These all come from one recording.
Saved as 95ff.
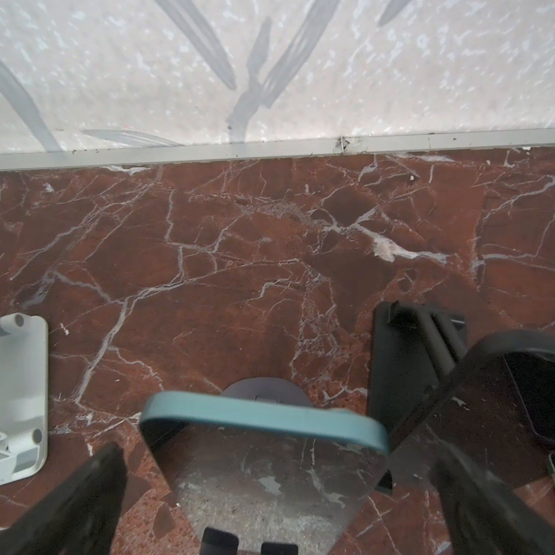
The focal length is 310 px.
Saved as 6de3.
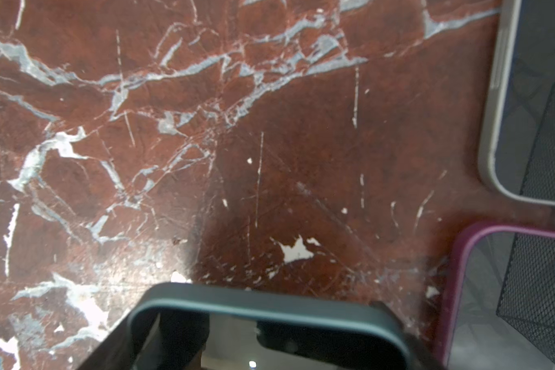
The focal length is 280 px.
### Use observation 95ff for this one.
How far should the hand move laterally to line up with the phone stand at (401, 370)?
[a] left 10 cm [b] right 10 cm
[b]

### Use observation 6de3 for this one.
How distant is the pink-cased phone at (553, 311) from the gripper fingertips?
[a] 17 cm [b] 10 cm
[b]

